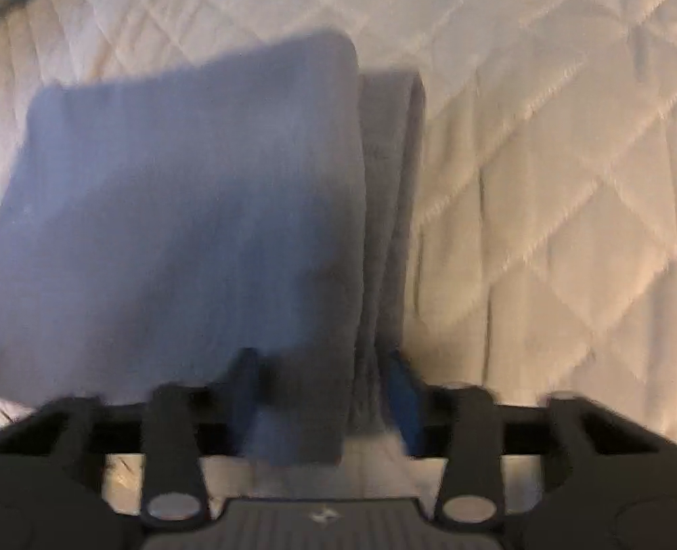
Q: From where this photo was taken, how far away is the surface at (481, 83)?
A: Around 227 mm.
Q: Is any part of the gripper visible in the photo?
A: Yes, the gripper can be seen along the bottom edge.
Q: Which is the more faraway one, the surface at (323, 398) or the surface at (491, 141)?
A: Looks like the surface at (491, 141).
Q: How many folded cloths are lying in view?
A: Just one.
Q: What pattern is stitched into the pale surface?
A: It has a quilted diamond pattern.
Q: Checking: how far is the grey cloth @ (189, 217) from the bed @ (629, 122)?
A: Close to 193 mm.
